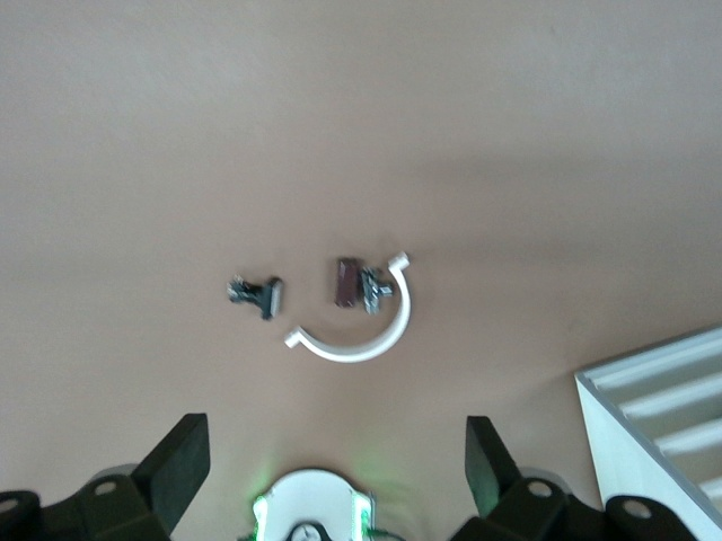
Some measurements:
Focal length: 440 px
Q1. How far does the camera sit from the point at (255, 503)?
Options: 39.6 in | 27.7 in | 56.5 in
A1. 27.7 in

Q2. Is the point at (175, 206) more in the foreground than the point at (519, 347)?
Options: Yes | No
A2. Yes

Q3. Say the depth of the point at (617, 59).
Options: 9.1 in | 2.0 in | 19.7 in | 4.2 in
A3. 19.7 in

Q4. How far is it from the point at (280, 224) over to the point at (255, 503)?
Options: 10.5 in | 32.0 in | 55.7 in | 18.4 in
A4. 18.4 in

Q5. Give me the depth of the point at (489, 294).
Options: 13.6 in | 23.6 in | 7.8 in
A5. 23.6 in

